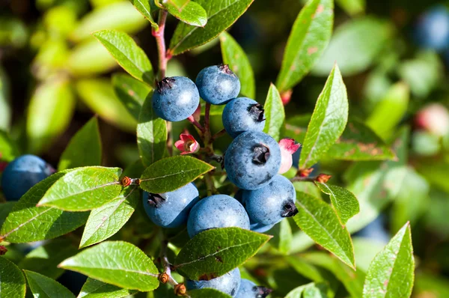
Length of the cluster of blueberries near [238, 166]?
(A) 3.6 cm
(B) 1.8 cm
A
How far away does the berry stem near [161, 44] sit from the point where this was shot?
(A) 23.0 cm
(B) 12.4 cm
B
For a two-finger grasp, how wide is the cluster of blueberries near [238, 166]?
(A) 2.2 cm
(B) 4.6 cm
A
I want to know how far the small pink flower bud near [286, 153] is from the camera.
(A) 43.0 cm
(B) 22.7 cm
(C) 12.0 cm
C
